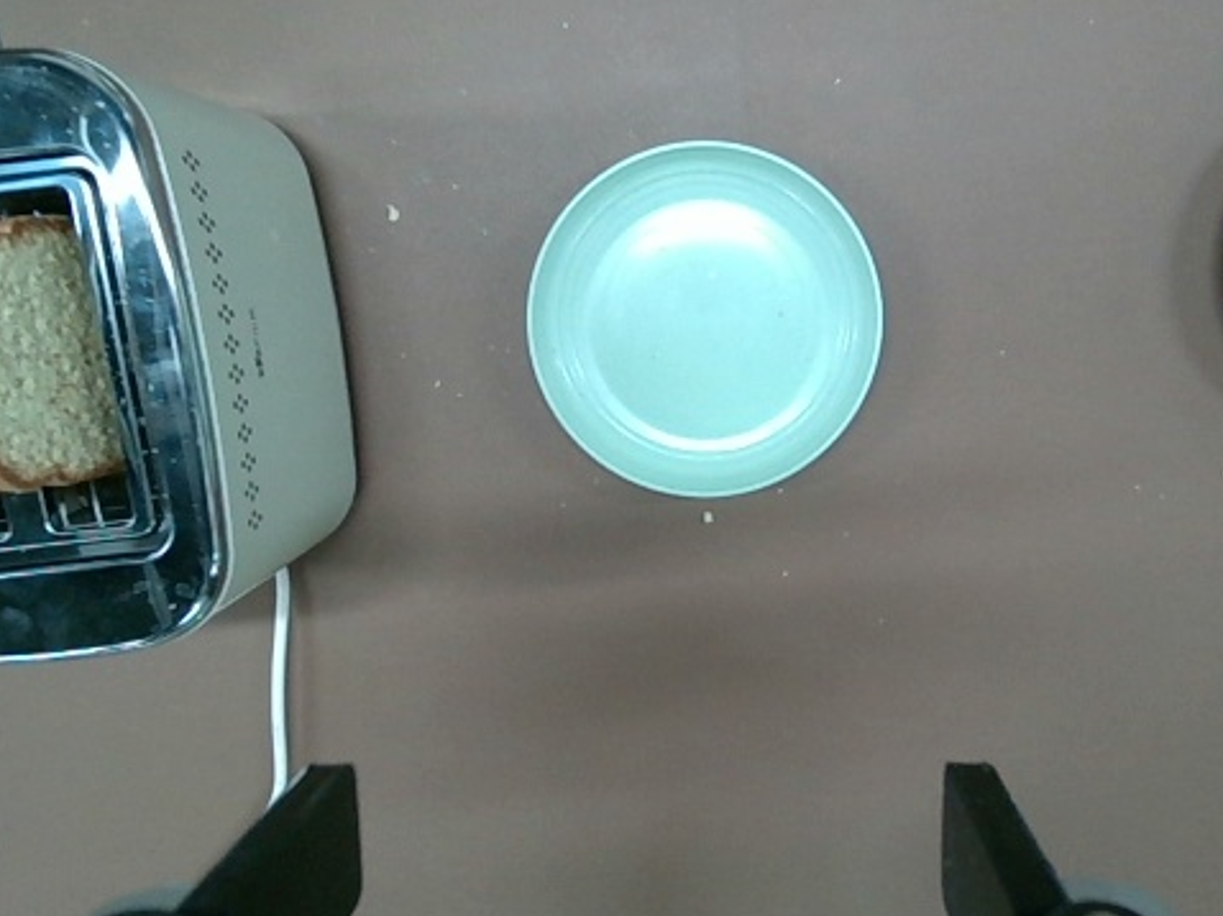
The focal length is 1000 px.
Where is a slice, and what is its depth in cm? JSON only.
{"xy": [6, 359], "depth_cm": 37.4}
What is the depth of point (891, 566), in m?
0.602
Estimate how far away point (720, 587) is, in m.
0.603
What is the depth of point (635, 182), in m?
0.550
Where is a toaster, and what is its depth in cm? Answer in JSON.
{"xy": [188, 200], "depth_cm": 41.2}
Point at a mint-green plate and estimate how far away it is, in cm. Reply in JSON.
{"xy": [704, 310], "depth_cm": 57.2}
